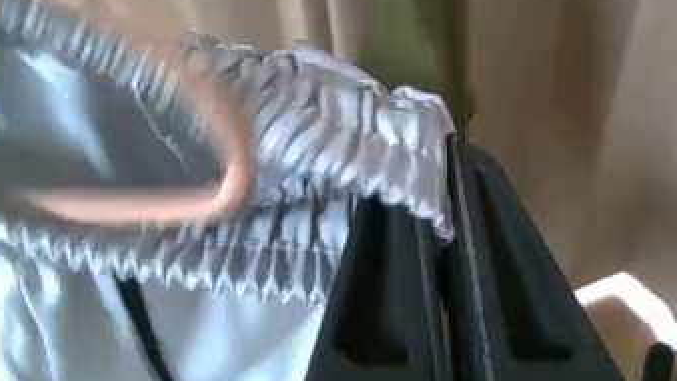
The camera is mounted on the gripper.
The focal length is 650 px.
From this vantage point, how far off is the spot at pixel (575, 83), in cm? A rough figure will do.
79 centimeters from the camera.
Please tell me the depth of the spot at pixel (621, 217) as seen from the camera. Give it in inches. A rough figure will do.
It's about 38 inches away.
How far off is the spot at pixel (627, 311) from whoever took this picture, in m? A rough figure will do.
Its depth is about 1.10 meters.
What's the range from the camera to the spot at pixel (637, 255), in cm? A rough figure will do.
Estimated at 105 centimeters.
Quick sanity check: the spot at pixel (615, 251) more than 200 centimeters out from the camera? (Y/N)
N.
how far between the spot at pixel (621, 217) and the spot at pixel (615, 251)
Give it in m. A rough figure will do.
Somewhere around 0.10 meters.
